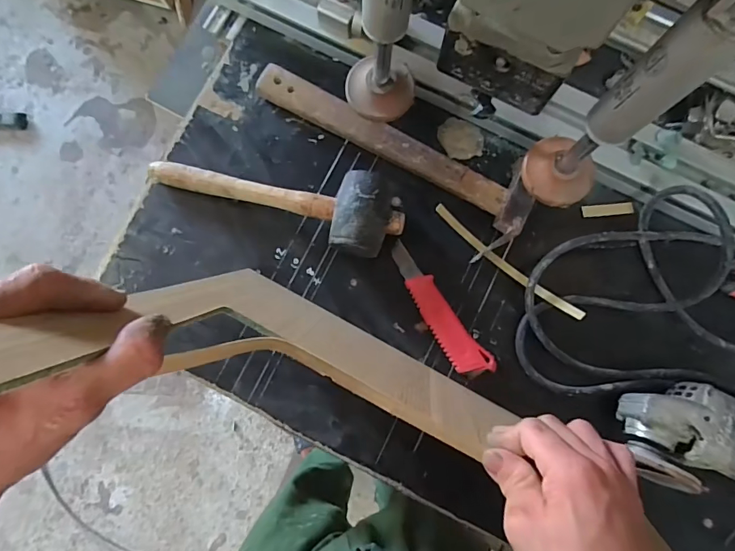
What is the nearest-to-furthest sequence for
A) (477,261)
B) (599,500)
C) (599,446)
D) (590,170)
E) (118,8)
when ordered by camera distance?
(599,500) → (599,446) → (590,170) → (477,261) → (118,8)

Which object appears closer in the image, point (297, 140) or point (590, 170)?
point (590, 170)

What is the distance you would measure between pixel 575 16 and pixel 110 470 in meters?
1.525

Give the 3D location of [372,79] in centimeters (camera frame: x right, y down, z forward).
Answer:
(0.5, -19.1, 43.5)

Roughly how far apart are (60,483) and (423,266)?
134.7cm

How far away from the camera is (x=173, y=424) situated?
4.221ft

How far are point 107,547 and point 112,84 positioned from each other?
1375mm

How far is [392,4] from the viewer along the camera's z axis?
1.027 feet

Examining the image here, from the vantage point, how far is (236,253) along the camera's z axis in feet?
1.638

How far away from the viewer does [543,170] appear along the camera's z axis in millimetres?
429

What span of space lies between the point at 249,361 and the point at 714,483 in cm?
50.7

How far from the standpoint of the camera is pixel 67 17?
1447mm

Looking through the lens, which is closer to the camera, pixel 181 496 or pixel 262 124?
pixel 262 124

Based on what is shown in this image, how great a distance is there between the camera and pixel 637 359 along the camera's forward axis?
1.572ft

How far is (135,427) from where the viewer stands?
1.283m

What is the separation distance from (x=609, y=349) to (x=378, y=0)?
415 mm

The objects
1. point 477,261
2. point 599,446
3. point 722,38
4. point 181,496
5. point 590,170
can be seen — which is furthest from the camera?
point 181,496

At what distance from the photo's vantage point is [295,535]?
2.019 feet

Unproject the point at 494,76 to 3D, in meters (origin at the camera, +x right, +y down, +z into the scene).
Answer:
(0.098, -0.153, 0.344)

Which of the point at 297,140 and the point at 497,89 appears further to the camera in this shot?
the point at 297,140

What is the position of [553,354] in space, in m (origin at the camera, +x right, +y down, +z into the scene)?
(0.199, 0.084, 0.479)

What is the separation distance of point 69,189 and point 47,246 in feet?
0.615

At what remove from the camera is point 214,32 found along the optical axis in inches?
21.40
